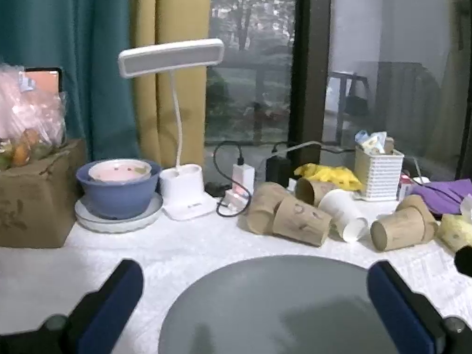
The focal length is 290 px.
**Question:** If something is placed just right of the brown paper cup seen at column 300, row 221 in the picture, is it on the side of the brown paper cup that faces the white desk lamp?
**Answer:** no

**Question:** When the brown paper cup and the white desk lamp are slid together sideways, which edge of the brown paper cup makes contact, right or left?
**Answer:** left

